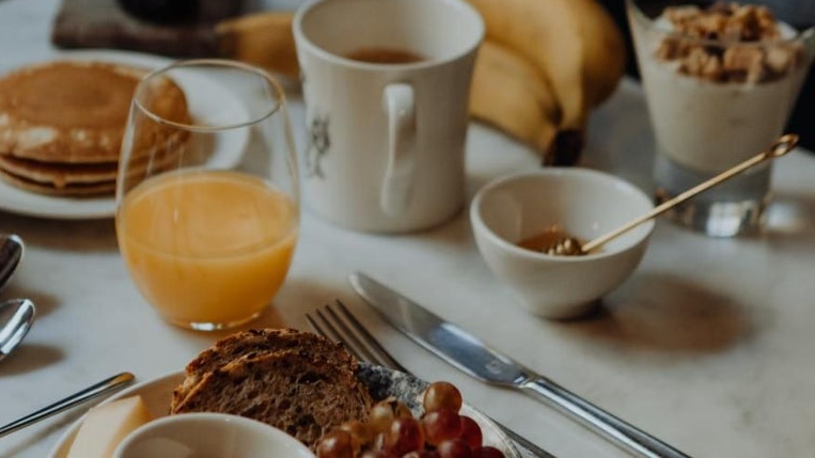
In this photo, of the glass of orange juice seen at x=208, y=192 and the bunch of banana seen at x=514, y=53, the one closer to the camera is the glass of orange juice.
In reality, the glass of orange juice seen at x=208, y=192 is 7.1 centimeters wide.
The depth of the gold spoon seen at x=737, y=169 is 78.9 centimeters.
